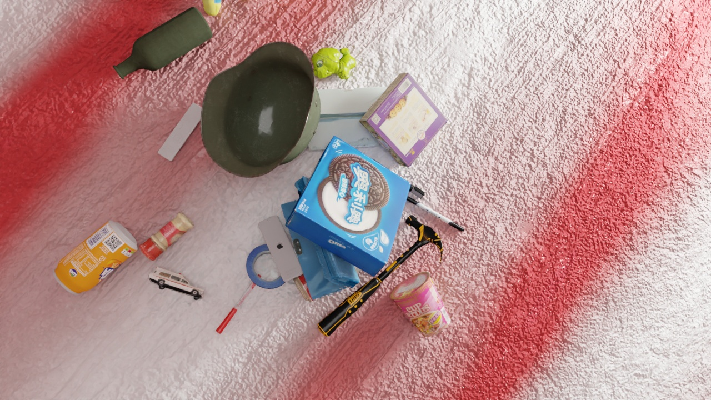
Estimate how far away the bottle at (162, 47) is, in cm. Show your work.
Endpoints: (117, 72), (205, 20)
Actual span ≈ 21.2 cm
Apparent span = √((205 − 117)² + (72 − 20)²) = 102 px
Focal length ≈ 510 px
Depth = focal length × actual span ÷ apparent span = 510 × 21.2 ÷ 102 = 106.0 cm
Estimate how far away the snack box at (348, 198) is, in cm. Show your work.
Endpoints: (306, 185), (396, 236)
Actual span ≈ 20.3 cm
Apparent span = √((396 − 306)² + (236 − 185)²) = 103 px
Depth = focal length × actual span ÷ apparent span = 510 × 20.3 ÷ 103 = 100.5 cm
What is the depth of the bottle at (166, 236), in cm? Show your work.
Endpoints: (144, 255), (188, 218)
Actual span ≈ 11.6 cm
Apparent span = √((188 − 144)² + (255 − 218)²) = 57 px
Depth = focal length × actual span ÷ apparent span = 510 × 11.6 ÷ 57 = 103.8 cm
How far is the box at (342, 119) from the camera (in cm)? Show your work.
Endpoints: (308, 144), (377, 144)
Actual span ≈ 15.1 cm
Apparent span = 377 − 308 = 69 px
Depth = focal length × actual span ÷ apparent span = 510 × 15.1 ÷ 69 = 111.6 cm
